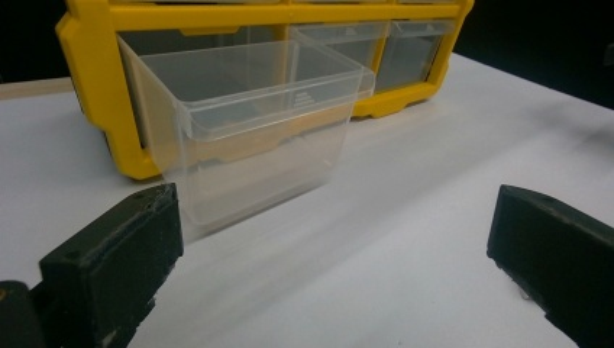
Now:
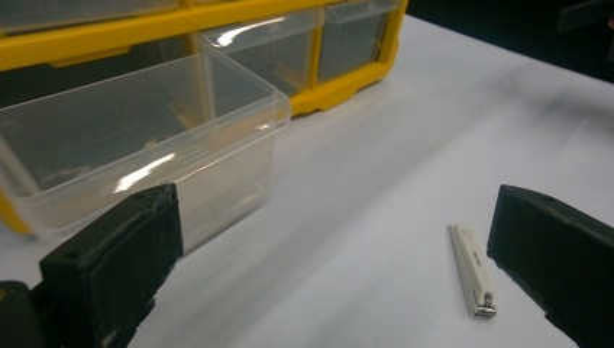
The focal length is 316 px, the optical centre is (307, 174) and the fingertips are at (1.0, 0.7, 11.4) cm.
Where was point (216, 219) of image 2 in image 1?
[283, 189]
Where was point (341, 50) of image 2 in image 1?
[395, 66]
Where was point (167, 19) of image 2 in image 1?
[270, 9]
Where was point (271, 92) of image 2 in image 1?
[357, 68]
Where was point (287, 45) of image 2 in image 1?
[354, 51]
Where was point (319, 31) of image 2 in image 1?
[383, 42]
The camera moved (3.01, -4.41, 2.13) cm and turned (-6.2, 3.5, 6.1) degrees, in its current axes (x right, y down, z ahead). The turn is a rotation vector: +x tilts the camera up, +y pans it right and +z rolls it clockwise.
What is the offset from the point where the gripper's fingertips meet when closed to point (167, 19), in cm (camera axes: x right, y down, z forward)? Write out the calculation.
In image 1: (270, 9)
Lens distortion: small
Corrected for the turn = (270, 9) rotated by (6.2, -3.5, -6.1) degrees = (226, -33)
Parallax in x = 226 - 167 = 59 px
Pixels from centre = 226 - 307 = -81 px
Depth = (focal length · move right - pixels from centre · move ahead) / parallax = (316 · 3.01 - (-81) · 2.13) / 59 = (951.16 - (-172.53)) / 59 = 1123.69 / 59 = 19.0 cm
Right of the camera = (x - centre x) · depth / focal length = (167 - 307) · 19.0 / 316 = -8.4 cm
Down from the camera = (y - centre y) · depth / focal length = (19 - 174) · 19.0 / 316 = -9.3 cm
From the fingertips = (right, down, depth) - fingertips = (-8.4, -9.3, 19.0) - (1.0, 0.7, 11.4) = (-9.4, -10.0, 7.6) cm
Between the fingers? no
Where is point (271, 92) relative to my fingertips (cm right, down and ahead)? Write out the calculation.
In image 1: (357, 68)
Lens distortion: small
Corrected for the turn = (357, 68) rotated by (6.2, -3.5, -6.1) degrees = (325, 25)
Parallax in y = 25 - 92 = -67 px
Pixels from centre = 25 - 174 = -149 px
Depth = (focal length · move down - pixels from centre · move ahead) / parallax = (316 · (-4.41) - (-149) · 2.13) / (-67) = (-1393.56 - (-317.37)) / (-67) = -1076.19 / (-67) = 16.1 cm
Right of the camera = (x - centre x) · depth / focal length = (271 - 307) · 16.1 / 316 = -1.8 cm
Down from the camera = (y - centre y) · depth / focal length = (92 - 174) · 16.1 / 316 = -4.2 cm
From the fingertips = (right, down, depth) - fingertips = (-1.8, -4.2, 16.1) - (1.0, 0.7, 11.4) = (-2.8, -4.9, 4.7) cm
Between the fingers? no
